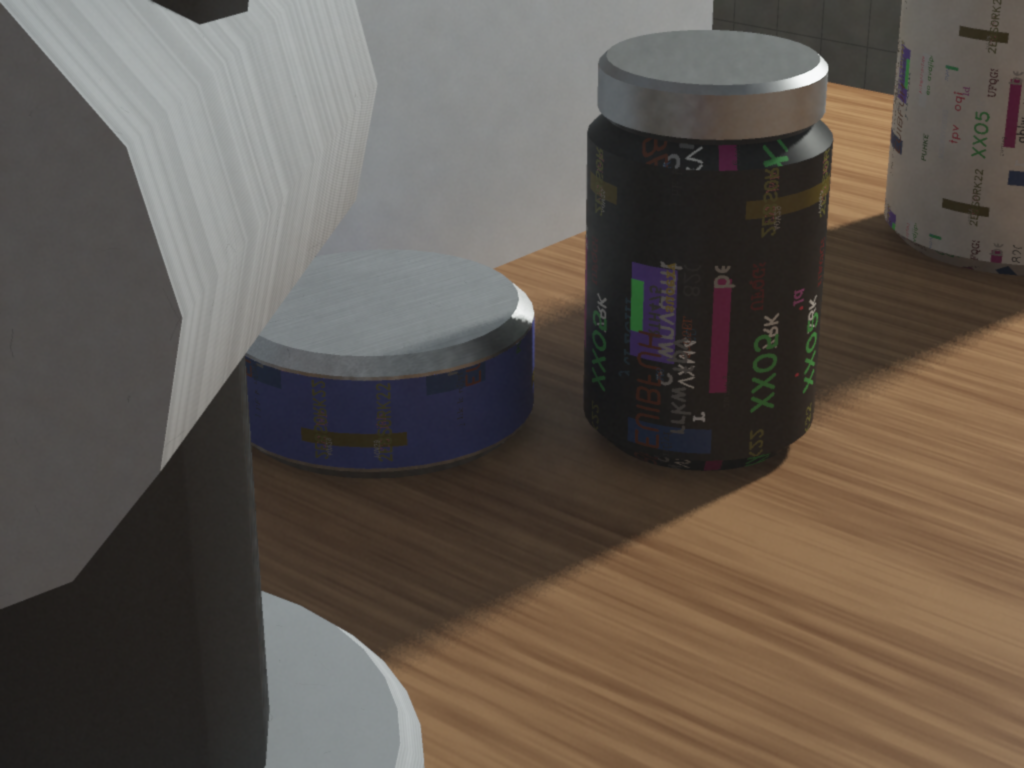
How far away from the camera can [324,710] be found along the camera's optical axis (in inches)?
12.97

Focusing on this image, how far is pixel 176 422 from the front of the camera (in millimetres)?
233

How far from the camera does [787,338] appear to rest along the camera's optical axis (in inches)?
18.64

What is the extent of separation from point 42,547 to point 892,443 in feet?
1.019

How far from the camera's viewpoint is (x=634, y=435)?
19.08 inches

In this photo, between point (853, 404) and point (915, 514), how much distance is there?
0.065m

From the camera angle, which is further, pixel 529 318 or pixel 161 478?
pixel 529 318

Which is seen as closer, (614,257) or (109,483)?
(109,483)

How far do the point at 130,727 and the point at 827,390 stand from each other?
0.976 feet

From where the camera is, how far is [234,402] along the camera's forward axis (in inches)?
11.20

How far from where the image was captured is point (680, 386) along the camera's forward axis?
0.473 m

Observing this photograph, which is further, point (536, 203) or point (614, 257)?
point (536, 203)

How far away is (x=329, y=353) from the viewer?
1.549 ft

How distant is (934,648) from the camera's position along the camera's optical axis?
411 millimetres

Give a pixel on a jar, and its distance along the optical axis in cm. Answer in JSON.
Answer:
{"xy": [705, 246], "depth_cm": 45.6}

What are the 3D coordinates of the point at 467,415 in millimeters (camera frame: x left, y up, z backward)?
(12, -8, -482)

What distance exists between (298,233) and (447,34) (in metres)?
0.306

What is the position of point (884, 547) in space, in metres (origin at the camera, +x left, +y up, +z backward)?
(-0.091, -0.040, -0.452)
